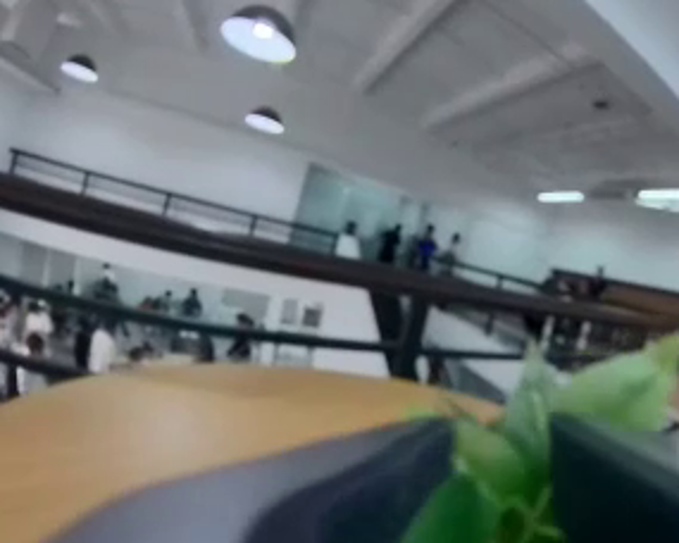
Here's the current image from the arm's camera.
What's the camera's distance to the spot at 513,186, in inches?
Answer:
239.9 inches
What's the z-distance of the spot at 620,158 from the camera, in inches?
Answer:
157.0 inches
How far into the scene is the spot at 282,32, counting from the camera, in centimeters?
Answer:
214.0 centimeters
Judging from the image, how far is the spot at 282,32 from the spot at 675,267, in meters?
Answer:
5.549 meters
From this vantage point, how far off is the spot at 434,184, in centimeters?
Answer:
615.3 centimeters
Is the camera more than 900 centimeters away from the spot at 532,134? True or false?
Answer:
false
